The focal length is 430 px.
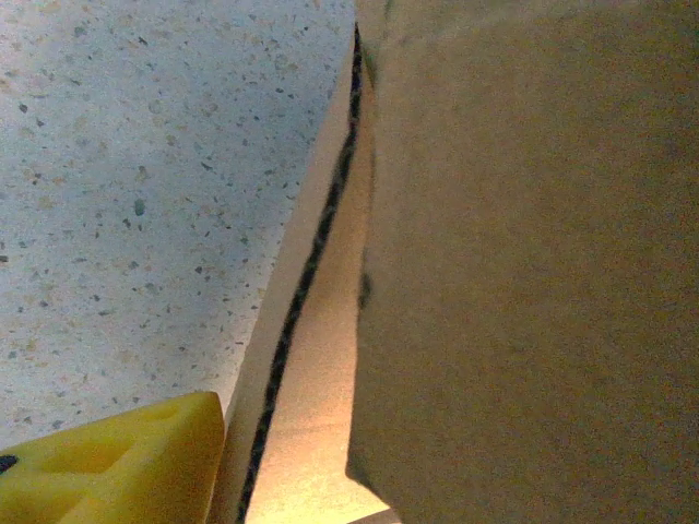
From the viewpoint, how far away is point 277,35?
15.6cm

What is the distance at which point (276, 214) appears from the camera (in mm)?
166

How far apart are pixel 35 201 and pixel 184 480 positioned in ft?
0.341

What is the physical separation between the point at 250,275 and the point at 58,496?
4.33 inches

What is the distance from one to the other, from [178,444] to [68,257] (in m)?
0.094

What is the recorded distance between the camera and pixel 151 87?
0.139m

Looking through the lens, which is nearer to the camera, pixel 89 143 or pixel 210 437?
pixel 210 437

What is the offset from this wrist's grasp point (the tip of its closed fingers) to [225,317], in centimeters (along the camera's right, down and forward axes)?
(-4.9, -1.3, 7.0)

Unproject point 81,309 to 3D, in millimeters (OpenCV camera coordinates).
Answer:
(-89, 16, 139)

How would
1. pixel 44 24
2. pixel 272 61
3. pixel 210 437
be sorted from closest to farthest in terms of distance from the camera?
1. pixel 210 437
2. pixel 44 24
3. pixel 272 61

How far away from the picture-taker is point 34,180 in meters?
0.128

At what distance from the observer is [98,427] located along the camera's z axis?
0.238ft

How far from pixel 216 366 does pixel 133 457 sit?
10.2cm

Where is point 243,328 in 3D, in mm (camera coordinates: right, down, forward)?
(-42, 26, 166)

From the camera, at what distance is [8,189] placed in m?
0.126

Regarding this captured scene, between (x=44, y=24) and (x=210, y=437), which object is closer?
(x=210, y=437)

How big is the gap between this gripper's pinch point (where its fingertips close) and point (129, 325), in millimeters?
95

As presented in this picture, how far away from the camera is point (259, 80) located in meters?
0.155

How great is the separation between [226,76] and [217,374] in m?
0.111

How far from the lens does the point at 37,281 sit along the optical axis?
0.132 metres

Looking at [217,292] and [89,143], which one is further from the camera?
[217,292]

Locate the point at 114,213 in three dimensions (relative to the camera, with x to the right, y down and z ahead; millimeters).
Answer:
(-78, -16, 140)

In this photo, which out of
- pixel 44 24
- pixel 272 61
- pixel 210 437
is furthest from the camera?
pixel 272 61

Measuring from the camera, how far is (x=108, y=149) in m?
0.136

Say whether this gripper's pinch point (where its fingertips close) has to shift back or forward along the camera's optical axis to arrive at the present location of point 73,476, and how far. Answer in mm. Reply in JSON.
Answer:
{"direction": "back", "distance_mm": 34}

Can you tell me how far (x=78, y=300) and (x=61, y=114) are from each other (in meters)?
0.059
